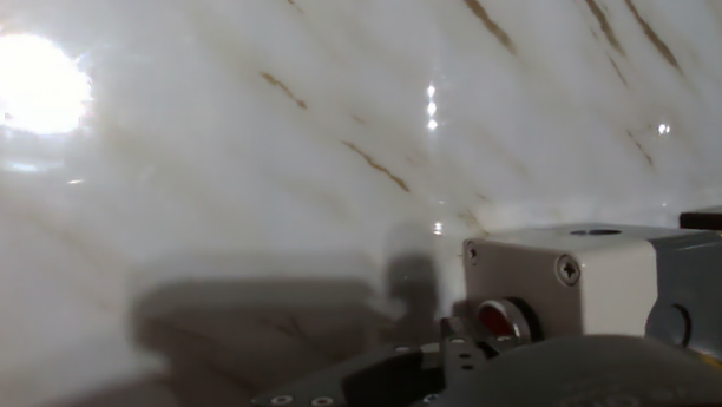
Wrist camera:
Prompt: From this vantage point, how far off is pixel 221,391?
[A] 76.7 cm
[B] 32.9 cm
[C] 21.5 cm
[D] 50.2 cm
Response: C

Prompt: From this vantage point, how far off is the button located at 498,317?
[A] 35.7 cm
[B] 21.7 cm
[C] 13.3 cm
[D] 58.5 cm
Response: B

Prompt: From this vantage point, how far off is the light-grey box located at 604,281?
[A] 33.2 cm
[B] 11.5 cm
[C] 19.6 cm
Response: C

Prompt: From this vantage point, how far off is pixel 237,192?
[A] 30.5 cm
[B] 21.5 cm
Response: B

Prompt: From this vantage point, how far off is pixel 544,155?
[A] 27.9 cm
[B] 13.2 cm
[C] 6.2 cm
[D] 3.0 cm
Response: A

